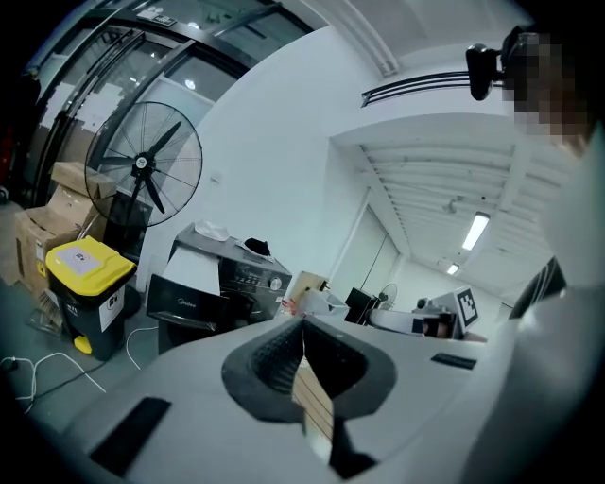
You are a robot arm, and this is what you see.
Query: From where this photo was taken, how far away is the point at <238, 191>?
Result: Somewhere near 1.18 m.
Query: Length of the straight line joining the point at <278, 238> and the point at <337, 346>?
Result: Around 1.50 m.
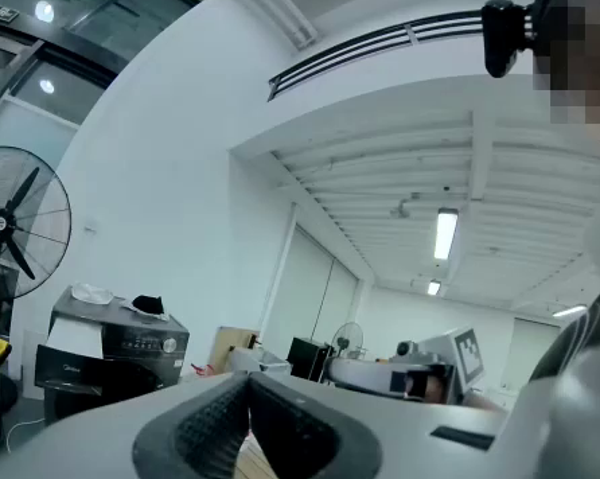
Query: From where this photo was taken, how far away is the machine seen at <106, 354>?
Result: Somewhere near 0.46 m.
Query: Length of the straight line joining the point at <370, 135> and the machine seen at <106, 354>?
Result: Around 2.25 m.
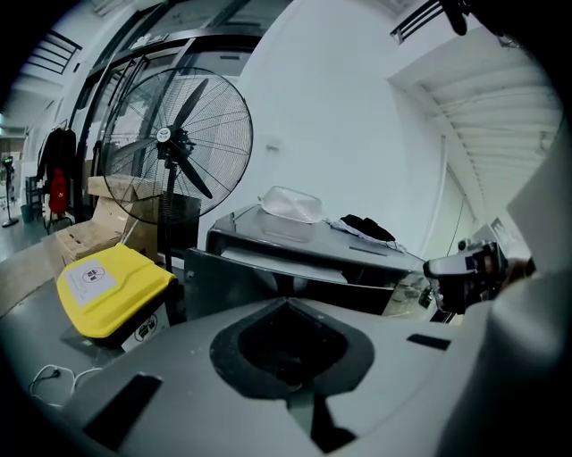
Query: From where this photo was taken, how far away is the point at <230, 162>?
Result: Somewhere near 0.58 m.
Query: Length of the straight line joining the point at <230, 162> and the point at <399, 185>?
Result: Around 1.36 m.
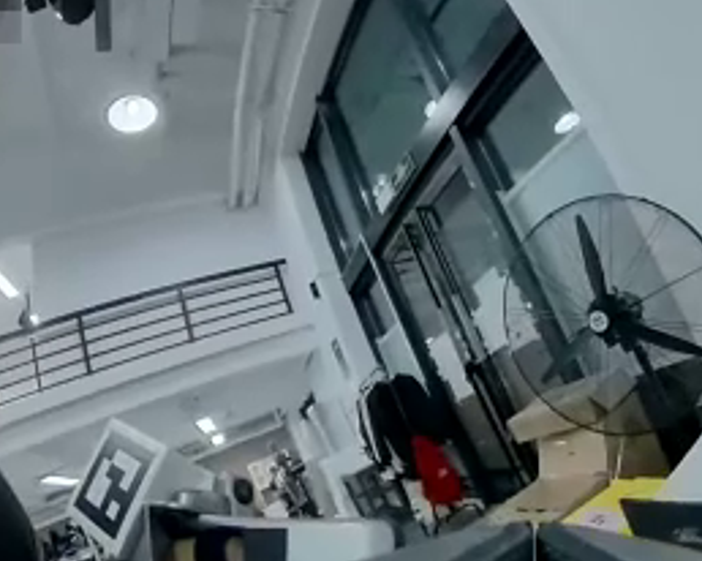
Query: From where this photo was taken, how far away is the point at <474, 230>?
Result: Somewhere near 2.75 m.
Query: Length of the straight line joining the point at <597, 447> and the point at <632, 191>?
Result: Around 1.06 m.
